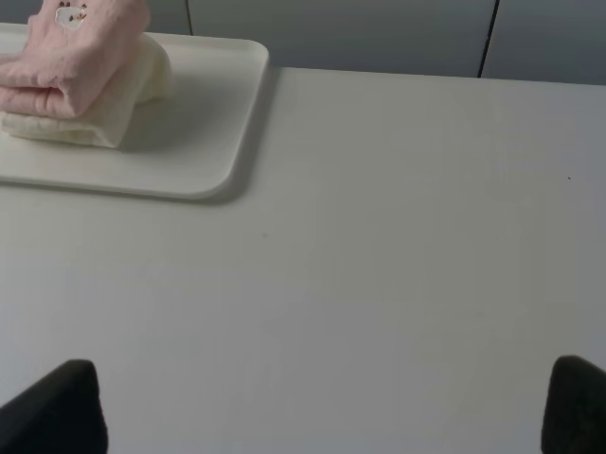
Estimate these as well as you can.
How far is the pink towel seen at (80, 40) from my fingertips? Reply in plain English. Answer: Something like 0.430 m.
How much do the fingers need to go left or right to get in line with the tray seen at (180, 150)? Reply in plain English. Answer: About 0.104 m to the left, I think.
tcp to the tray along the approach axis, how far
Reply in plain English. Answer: Looks like 0.421 m.
